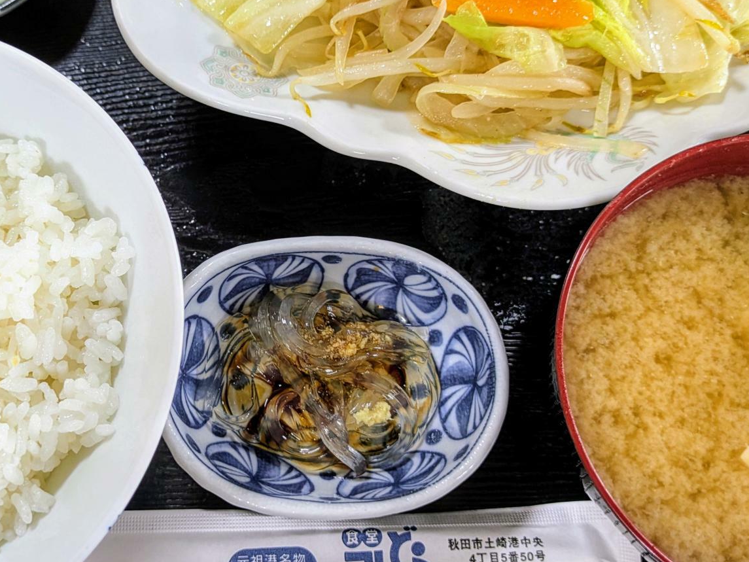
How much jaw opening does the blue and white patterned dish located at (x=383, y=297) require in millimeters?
About 90 millimetres
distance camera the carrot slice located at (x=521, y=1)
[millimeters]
About 252 millimetres
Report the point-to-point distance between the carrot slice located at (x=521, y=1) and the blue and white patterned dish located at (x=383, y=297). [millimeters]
About 92 millimetres
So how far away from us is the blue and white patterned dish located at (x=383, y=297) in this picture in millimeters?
About 257 millimetres
